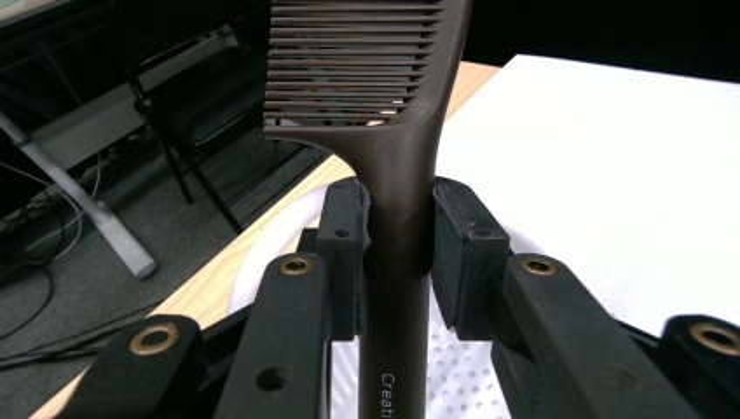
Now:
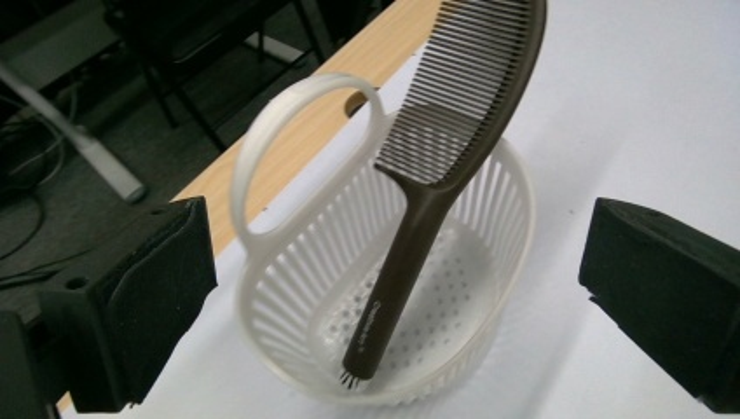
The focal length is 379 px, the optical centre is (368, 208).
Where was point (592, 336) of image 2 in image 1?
out of view
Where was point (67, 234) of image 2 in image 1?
[72, 312]
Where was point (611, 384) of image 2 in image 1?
out of view
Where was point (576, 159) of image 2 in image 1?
[609, 253]
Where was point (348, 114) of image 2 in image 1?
hidden
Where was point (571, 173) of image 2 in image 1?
[606, 268]
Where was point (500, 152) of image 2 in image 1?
moved
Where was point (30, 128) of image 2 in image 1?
[53, 204]
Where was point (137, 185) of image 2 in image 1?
[148, 261]
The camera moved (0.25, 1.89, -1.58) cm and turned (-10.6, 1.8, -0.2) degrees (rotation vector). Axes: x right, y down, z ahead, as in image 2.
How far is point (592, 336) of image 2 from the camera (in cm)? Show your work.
Same point in image 1: out of view, so can't triangulate
Depth: about 20.8 cm
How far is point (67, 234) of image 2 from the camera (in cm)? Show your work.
Same point in image 1: (72, 312)
Lens distortion: small
Without the rotation = (72, 312) rotated by (10.6, -1.8, 0.2) degrees = (62, 240)
Parallax in y = 240 - 234 = 6 px, too small to triangulate
Depth: about 115.6 cm
